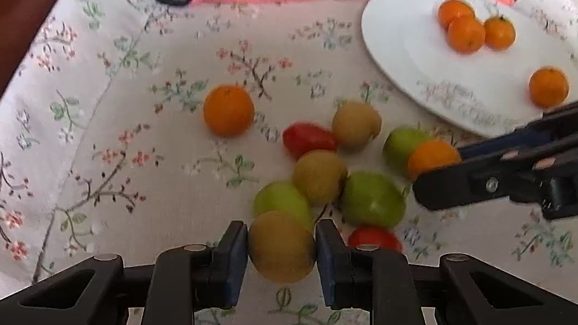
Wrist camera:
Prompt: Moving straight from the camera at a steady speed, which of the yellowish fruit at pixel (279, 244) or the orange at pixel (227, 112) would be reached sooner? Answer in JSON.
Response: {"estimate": "the yellowish fruit"}

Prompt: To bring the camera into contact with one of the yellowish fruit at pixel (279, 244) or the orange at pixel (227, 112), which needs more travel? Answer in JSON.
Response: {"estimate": "the orange"}

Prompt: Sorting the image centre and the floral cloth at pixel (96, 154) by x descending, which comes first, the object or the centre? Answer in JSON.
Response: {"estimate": "the centre"}

